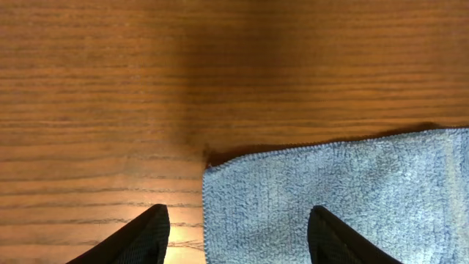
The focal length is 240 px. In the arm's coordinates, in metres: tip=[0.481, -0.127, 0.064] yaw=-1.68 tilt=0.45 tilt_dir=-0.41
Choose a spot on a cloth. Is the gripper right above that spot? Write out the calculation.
Cloth: pixel (388, 182)
Where the gripper would land: (221, 179)
Gap right in the picture ≈ 0.117 m
Gap up in the picture ≈ -0.002 m
Picture right, in the arm's axes = (cos(yaw), sin(yaw)) = (cos(-1.68), sin(-1.68)) = (-0.109, -0.994)
Picture up, in the arm's axes = (-sin(yaw), cos(yaw)) = (0.994, -0.109)
Move = gap right · picture right + gap up · picture up = 0.117 · (-0.109, -0.994) + (-0.002) · (0.994, -0.109) = (-0.015, -0.116) m
Goal = tip + move = (0.481, -0.127) + (-0.015, -0.116) = (0.466, -0.243) m
Length of the move = √((-0.015)² + (-0.116)²) = 0.117 m
Lined up (within 0.02 m)? 0.117 ≥ 0.02, so no
